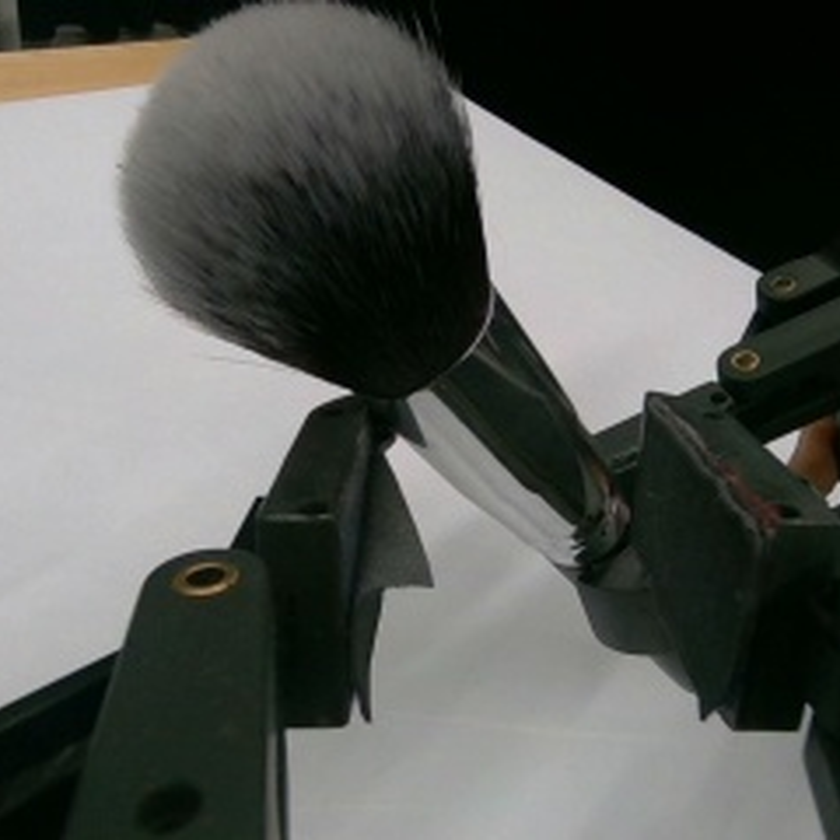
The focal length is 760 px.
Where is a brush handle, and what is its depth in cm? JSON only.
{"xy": [491, 425], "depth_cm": 9.7}
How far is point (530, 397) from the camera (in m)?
0.099
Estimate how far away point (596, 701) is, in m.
0.224
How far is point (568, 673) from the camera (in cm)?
22.8
